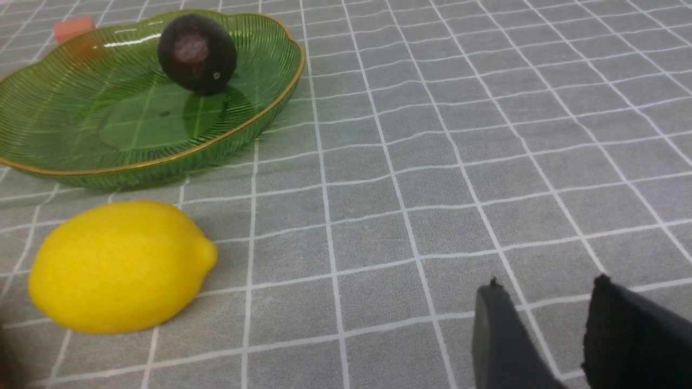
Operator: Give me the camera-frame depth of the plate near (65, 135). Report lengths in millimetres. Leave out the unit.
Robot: 389
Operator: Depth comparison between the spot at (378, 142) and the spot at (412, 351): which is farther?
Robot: spot at (378, 142)
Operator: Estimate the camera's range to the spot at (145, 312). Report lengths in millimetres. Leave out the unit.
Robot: 237
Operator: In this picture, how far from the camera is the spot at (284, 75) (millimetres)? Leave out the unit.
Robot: 404
